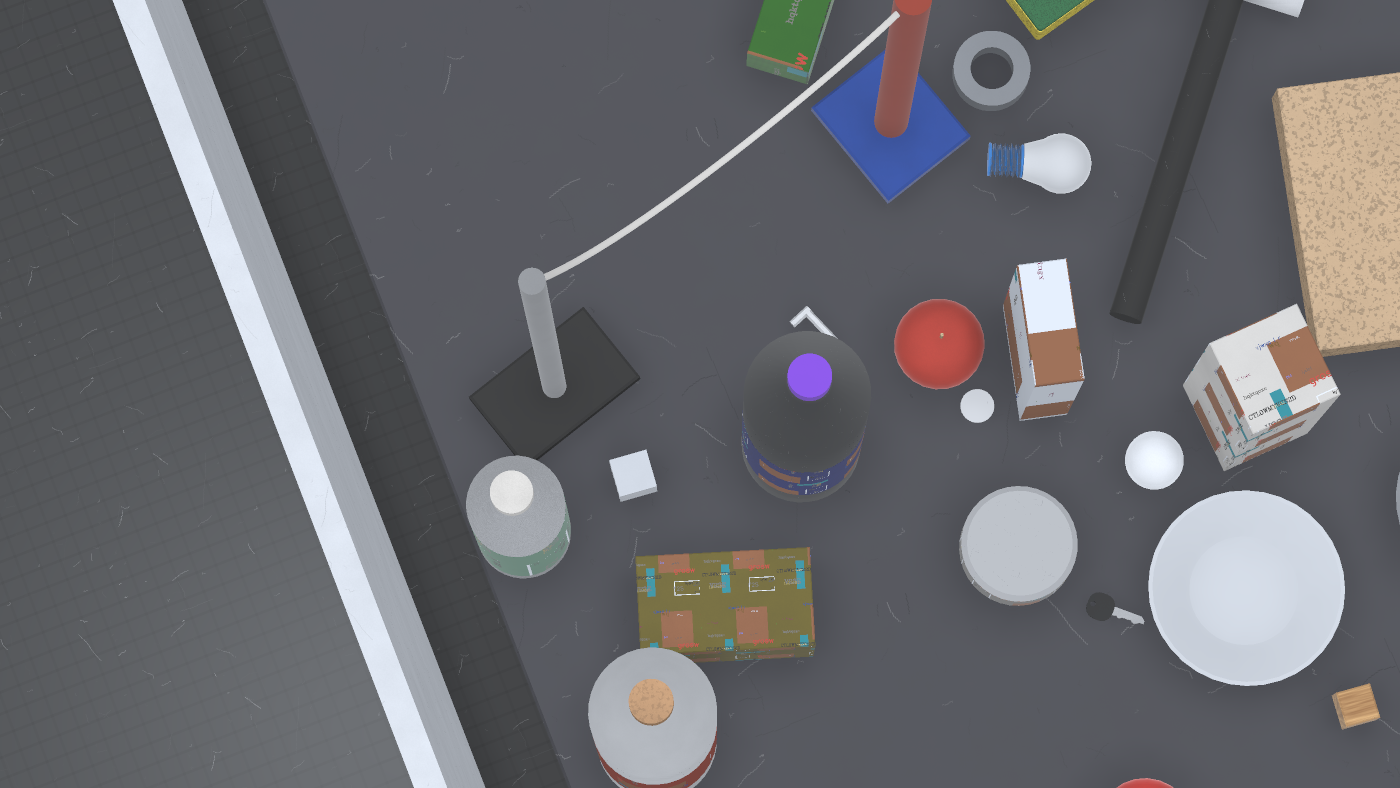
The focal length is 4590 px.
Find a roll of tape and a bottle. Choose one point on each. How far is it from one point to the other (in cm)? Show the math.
Roll of tape: at (998, 47), depth ≈ 342.1 cm
Bottle: at (519, 516), depth ≈ 319.5 cm
Difference across the image ≈ 48.9 cm
Depth difference = 342.1 - 319.5 = 22.6 cm
Distance = √(difference across the image² + depth difference²) = √(48.9² + 22.6²) = 53.9 cm
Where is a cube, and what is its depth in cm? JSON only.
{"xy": [633, 475], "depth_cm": 336.1}
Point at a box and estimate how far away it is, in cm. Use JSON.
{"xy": [1043, 339], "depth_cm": 323.8}
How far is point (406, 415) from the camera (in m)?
4.228
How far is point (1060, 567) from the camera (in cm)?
334.3
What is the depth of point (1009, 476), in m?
3.389
